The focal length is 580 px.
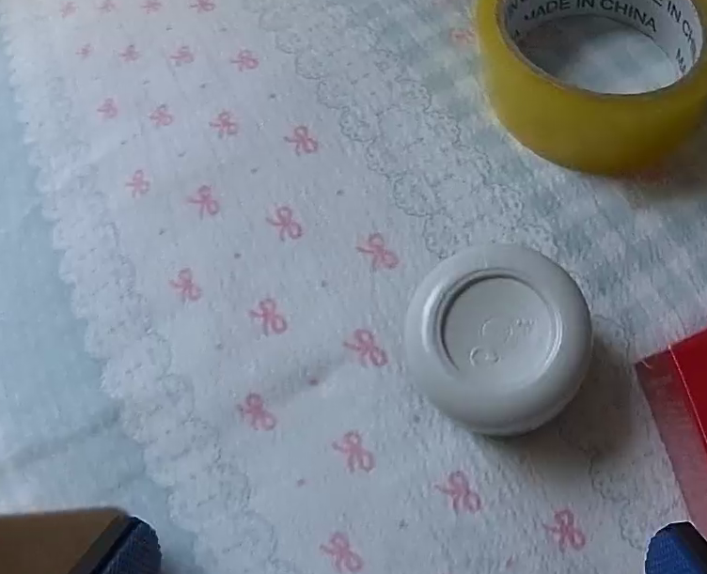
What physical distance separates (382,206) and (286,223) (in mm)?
38

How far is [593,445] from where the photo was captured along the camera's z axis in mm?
176

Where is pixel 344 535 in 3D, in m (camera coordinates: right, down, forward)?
(-0.004, 0.086, 0.188)

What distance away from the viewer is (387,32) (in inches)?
9.53

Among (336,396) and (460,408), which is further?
(336,396)

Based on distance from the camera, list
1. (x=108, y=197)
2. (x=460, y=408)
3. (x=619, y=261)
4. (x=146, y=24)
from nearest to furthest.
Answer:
1. (x=460, y=408)
2. (x=619, y=261)
3. (x=108, y=197)
4. (x=146, y=24)

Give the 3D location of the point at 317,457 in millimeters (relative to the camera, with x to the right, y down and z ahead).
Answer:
(-13, 60, 199)

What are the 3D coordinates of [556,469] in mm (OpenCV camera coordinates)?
(67, 60, 177)

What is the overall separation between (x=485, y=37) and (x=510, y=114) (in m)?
0.032

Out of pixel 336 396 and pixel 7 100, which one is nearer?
pixel 336 396

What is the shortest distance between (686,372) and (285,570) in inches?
5.93

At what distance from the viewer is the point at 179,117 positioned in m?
0.257

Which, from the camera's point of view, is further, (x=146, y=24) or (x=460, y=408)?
(x=146, y=24)

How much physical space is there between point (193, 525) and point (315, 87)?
0.611 ft

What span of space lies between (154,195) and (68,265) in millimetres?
54

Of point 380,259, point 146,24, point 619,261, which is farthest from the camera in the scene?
point 146,24

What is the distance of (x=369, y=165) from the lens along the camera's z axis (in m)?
0.224

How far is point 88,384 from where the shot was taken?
0.229m

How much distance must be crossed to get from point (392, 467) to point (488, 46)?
150 mm

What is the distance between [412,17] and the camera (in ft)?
0.793

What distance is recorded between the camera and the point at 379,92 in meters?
0.233

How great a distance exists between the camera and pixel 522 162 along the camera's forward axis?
8.26 inches

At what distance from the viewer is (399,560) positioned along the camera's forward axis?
0.181 meters
